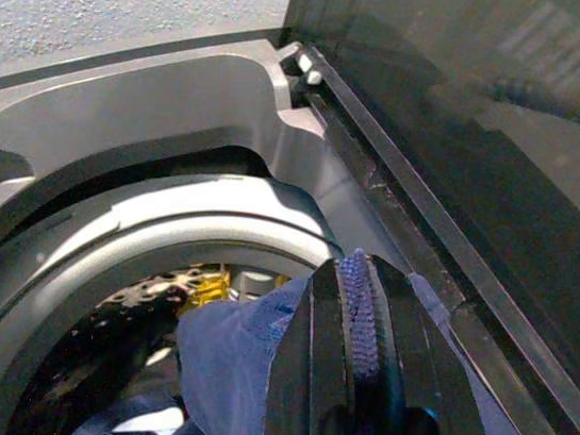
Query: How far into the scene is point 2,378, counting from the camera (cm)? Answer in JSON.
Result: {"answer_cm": 35.4}
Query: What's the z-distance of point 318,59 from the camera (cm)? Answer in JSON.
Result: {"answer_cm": 30.4}
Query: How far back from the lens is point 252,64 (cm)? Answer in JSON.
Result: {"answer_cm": 31.9}
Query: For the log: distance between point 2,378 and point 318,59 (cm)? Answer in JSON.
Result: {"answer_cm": 35.0}
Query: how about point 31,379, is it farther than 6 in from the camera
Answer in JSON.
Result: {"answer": true}
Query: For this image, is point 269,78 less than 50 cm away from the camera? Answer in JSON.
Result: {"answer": true}
